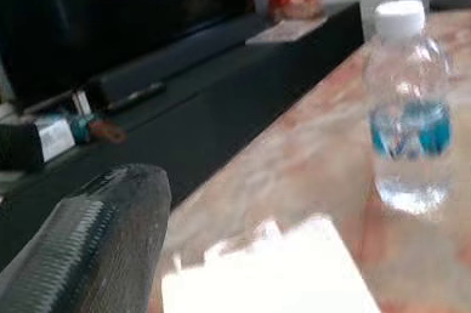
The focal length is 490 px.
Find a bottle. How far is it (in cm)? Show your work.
Location: (407, 70)
Edge pixels: (402, 0), (414, 212)
Apparent span = sqrt((414 - 402)**2 + (212 - 0)**2) = 212 px
Physical span ~ 14.7 cm
Depth = focal length * physical span / apparent span = 490 * 14.7 / 212 = 34.0 cm
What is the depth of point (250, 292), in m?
0.279
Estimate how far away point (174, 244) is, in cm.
37.3
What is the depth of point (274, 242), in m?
0.304
